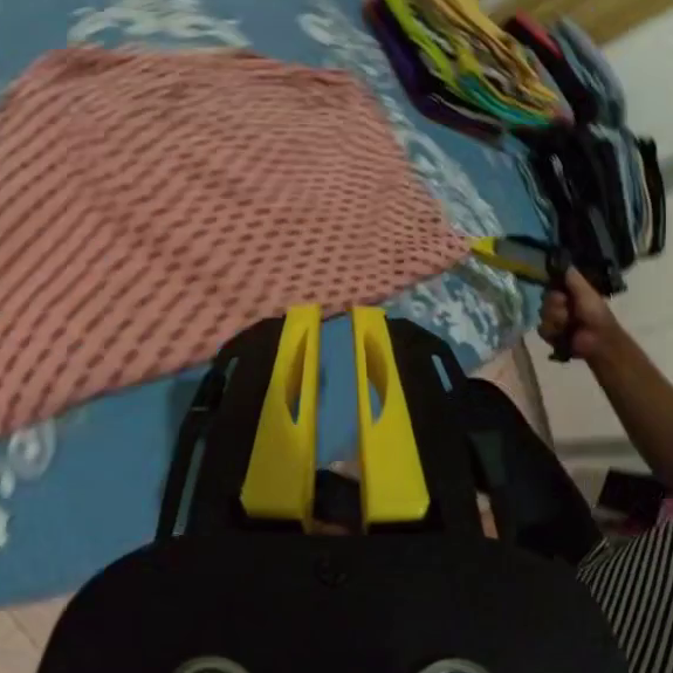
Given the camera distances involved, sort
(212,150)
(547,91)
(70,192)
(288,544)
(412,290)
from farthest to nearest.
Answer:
(547,91) → (412,290) → (212,150) → (70,192) → (288,544)

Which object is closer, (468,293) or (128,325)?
(128,325)

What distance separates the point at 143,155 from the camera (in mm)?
241

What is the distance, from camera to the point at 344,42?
0.515 metres

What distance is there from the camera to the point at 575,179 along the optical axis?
0.761m

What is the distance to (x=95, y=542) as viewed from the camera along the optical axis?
7.31 inches

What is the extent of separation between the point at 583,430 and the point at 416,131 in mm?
1606

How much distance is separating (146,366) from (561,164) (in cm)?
114.5

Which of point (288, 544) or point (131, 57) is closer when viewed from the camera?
point (288, 544)

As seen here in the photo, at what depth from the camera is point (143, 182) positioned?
23.9 centimetres

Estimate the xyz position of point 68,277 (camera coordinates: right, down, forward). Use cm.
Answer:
(-20.0, -4.1, 19.5)

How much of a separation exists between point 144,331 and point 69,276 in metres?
0.073

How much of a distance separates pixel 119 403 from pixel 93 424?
28mm

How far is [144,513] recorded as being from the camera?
0.708 feet

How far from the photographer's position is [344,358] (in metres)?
0.344

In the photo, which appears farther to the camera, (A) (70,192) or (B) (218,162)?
(B) (218,162)

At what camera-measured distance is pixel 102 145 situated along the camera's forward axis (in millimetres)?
216

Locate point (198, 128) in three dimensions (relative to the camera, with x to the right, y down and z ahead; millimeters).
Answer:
(-144, -214, 282)

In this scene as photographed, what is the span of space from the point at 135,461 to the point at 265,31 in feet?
2.112

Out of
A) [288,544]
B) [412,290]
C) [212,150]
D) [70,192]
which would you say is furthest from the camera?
[412,290]

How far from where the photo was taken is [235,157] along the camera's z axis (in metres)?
0.302

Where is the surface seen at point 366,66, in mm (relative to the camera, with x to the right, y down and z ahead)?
(63, -549, 532)

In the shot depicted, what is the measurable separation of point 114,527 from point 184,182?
0.302 meters
